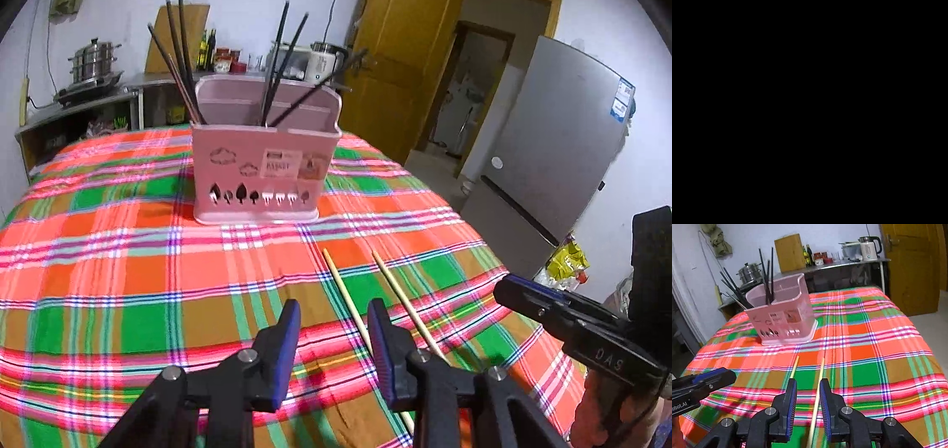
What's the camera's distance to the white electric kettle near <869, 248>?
The depth of the white electric kettle near <869, 248> is 104.0 centimetres.
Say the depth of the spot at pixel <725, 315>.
The depth of the spot at pixel <725, 315> is 145.3 centimetres.
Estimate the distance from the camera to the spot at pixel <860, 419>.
The estimated depth of the spot at pixel <860, 419> from the camera is 6.7 centimetres.
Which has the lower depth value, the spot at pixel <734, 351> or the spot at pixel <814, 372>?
Looking at the spot at pixel <734, 351> and the spot at pixel <814, 372>, the camera sits closer to the spot at pixel <814, 372>.
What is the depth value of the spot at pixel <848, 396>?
The distance between the lens and the spot at pixel <848, 396> is 19.1 centimetres.
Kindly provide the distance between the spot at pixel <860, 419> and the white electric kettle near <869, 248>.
The real-world distance between the spot at pixel <860, 419> and the white electric kettle near <869, 248> is approximately 137.9 centimetres.
